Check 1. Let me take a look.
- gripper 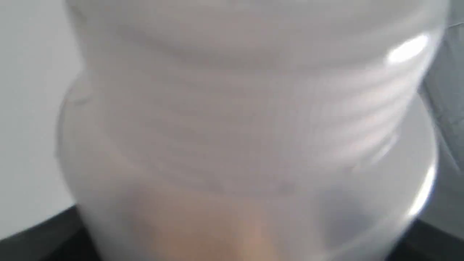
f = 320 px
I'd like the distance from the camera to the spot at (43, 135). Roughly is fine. 28cm
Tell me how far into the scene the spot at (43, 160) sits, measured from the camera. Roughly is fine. 28cm
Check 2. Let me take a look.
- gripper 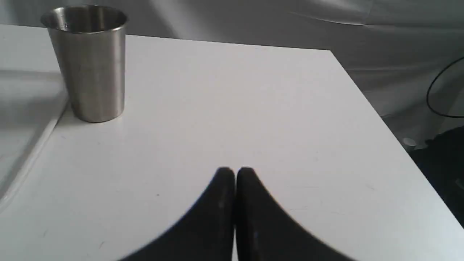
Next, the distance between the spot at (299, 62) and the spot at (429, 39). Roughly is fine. 79cm
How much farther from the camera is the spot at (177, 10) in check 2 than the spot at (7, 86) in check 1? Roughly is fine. 77cm
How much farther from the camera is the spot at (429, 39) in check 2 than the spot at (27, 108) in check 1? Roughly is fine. 90cm
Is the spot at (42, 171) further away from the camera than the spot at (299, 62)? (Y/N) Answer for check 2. N
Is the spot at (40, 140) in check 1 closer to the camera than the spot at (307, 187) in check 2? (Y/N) Y
